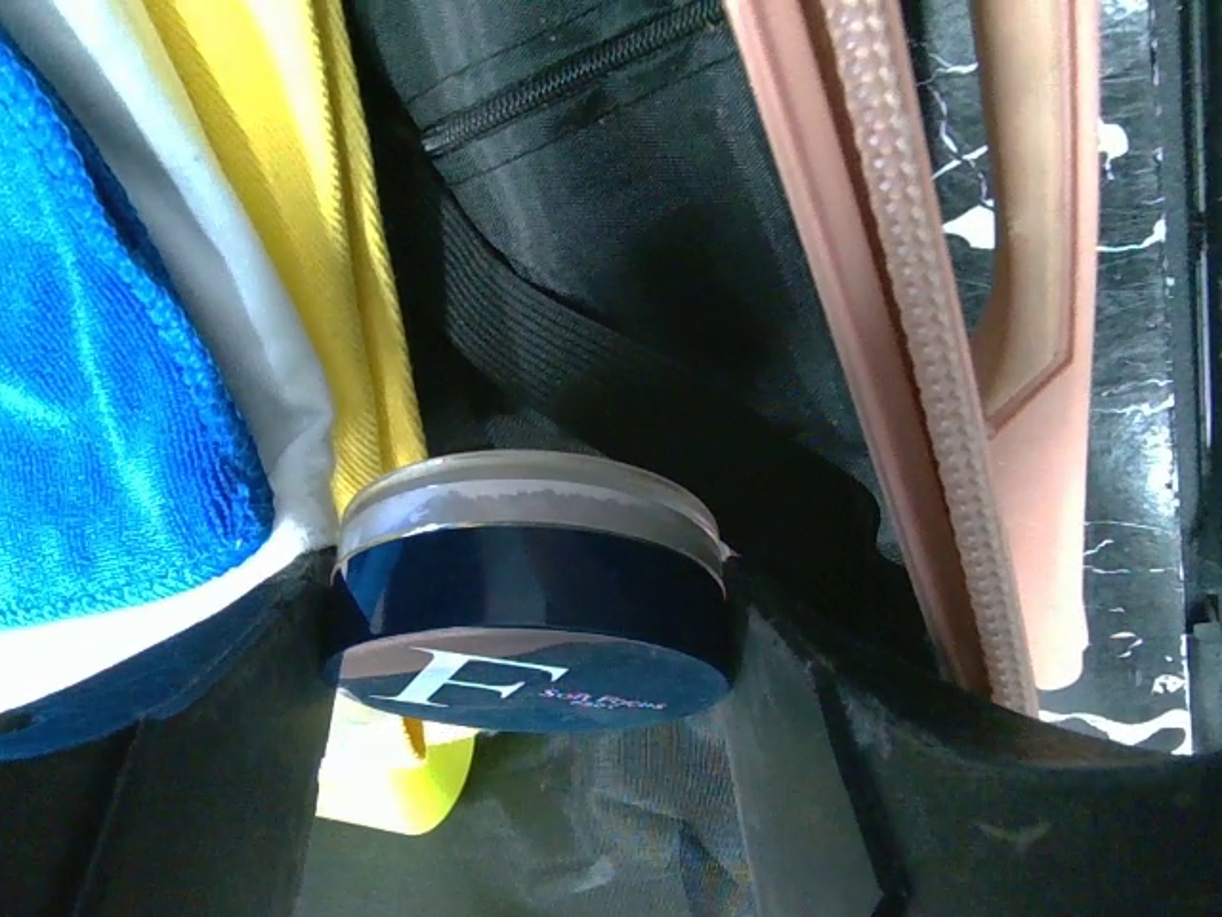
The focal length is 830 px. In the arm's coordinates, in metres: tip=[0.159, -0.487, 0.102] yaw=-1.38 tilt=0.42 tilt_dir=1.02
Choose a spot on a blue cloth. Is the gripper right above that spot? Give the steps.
Blue cloth: at (6, 472)
Going straight down, the gripper lands at: (527, 564)
Error right in the picture: about -0.091 m
Error up in the picture: about 0.015 m
Picture right, in the arm's axes = (cos(yaw), sin(yaw)) = (cos(-1.38), sin(-1.38)) = (0.190, -0.982)
Picture up, in the arm's axes = (-sin(yaw), cos(yaw)) = (0.982, 0.190)
Move = error right * picture right + error up * picture up = -0.091 * (0.190, -0.982) + 0.015 * (0.982, 0.190) = (-0.003, 0.092) m
Target = tip + move = (0.159, -0.487) + (-0.003, 0.092) = (0.156, -0.395) m
Length of the move = sqrt((-0.003)^2 + 0.092^2) = 0.092 m
Lined up (within 0.02 m)? 0.092 >= 0.02, so no
